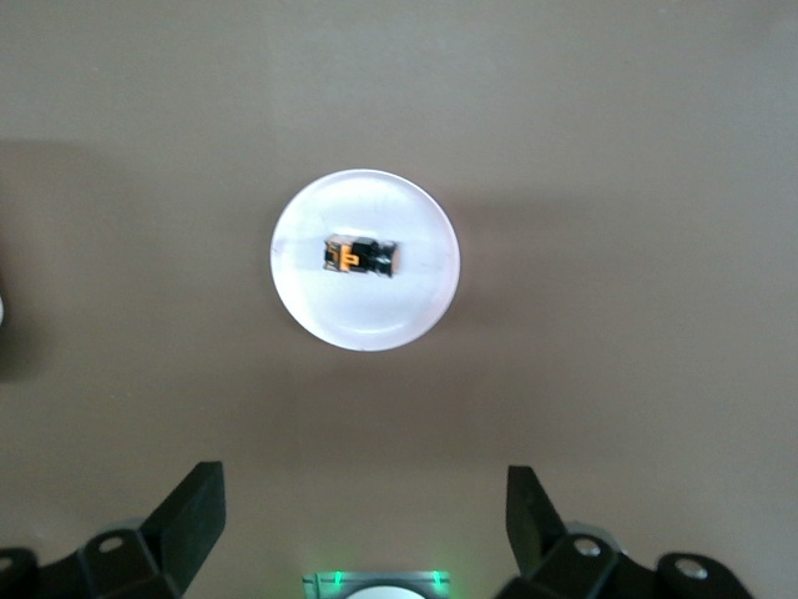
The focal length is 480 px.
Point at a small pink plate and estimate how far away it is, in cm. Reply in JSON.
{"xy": [412, 312], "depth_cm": 50.8}
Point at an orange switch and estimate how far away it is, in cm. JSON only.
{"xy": [360, 256], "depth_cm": 45.4}
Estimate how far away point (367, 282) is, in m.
0.500
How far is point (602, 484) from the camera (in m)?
0.588
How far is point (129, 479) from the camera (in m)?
0.596
